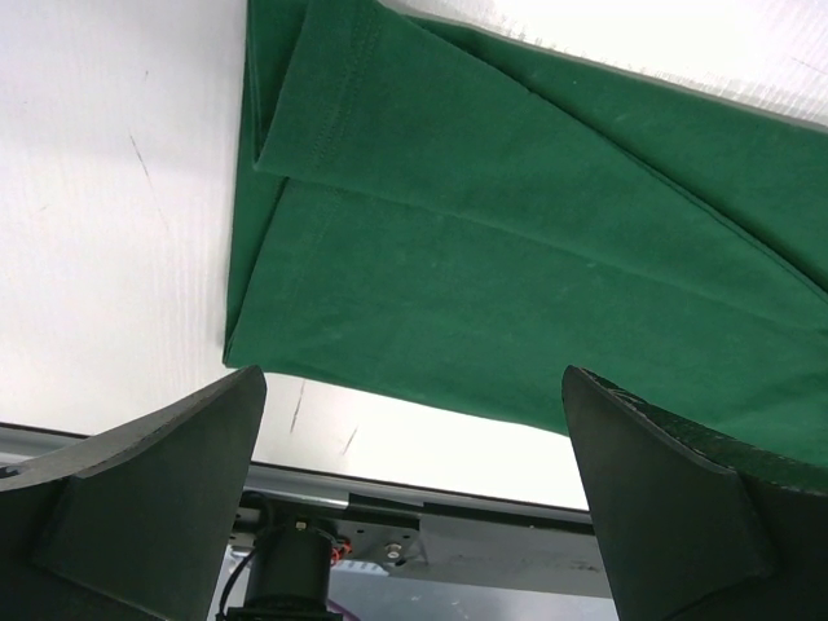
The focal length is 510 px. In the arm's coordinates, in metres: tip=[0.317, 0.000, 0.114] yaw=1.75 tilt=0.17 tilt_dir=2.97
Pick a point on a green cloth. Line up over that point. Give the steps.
Green cloth: at (475, 214)
Spot straight below the gripper: (401, 208)
Offset right in the picture ≈ 0.033 m
Offset up in the picture ≈ -0.003 m
Picture right, in the arm's axes = (cos(yaw), sin(yaw)) = (cos(1.75), sin(1.75)) = (-0.178, 0.984)
Picture up, in the arm's axes = (-sin(yaw), cos(yaw)) = (-0.984, -0.178)
Move = offset right × picture right + offset up × picture up = 0.033 × (-0.178, 0.984) + (-0.003) × (-0.984, -0.178) = (-0.003, 0.033) m
Goal = tip + move = (0.317, 0.000) + (-0.003, 0.033) = (0.314, 0.033) m
Length of the move = √((-0.003)² + 0.033²) = 0.033 m
Lined up already (within 0.02 m)? 0.033 ≥ 0.02, so no
